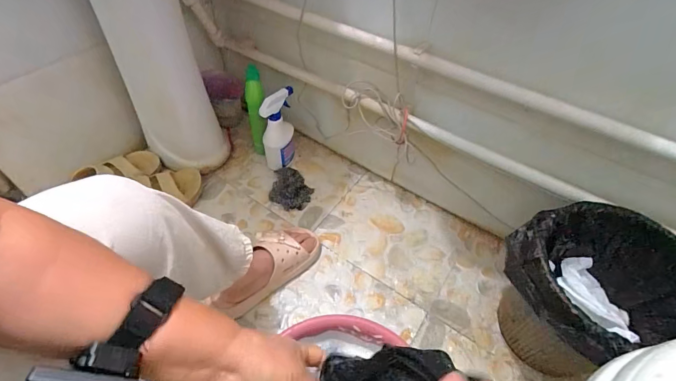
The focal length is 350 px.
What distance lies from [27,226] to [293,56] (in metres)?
0.707

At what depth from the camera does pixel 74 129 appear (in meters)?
0.745

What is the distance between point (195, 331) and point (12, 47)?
70.1 centimetres

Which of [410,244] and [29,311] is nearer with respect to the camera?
[29,311]

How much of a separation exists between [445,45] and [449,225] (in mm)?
405

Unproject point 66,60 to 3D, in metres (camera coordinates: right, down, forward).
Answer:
(-0.527, -0.251, 0.678)

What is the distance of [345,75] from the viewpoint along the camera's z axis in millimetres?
821

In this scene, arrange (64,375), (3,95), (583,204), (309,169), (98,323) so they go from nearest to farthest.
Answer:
(64,375) → (98,323) → (583,204) → (3,95) → (309,169)

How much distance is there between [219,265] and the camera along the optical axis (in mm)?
481

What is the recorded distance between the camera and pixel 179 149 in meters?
0.842

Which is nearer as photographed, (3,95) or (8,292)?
(8,292)

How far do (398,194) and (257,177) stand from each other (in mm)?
363

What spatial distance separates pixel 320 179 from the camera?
35.84 inches

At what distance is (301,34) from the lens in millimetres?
758

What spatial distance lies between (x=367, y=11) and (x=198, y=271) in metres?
0.548

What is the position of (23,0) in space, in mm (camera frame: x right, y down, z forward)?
(-540, -326, 601)

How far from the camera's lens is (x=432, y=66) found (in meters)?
0.616

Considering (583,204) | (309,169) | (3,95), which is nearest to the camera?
(583,204)

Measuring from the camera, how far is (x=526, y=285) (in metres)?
0.518

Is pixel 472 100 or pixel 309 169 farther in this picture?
pixel 309 169

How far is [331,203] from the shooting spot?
86.9 centimetres

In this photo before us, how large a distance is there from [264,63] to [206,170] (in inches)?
11.95

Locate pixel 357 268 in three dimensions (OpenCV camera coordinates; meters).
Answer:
(0.042, 0.169, 0.758)
